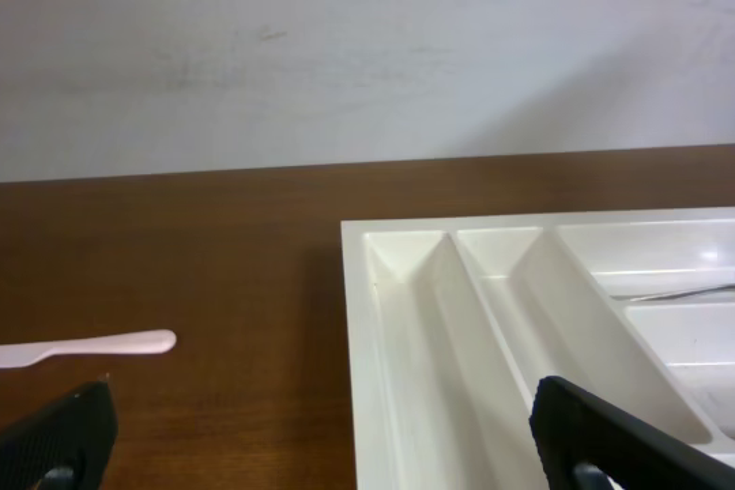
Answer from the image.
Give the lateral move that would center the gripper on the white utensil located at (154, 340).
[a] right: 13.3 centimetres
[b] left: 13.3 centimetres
[b]
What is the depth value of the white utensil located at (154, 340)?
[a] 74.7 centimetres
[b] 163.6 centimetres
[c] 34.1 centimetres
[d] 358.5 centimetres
[c]
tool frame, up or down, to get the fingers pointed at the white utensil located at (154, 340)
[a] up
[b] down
[b]
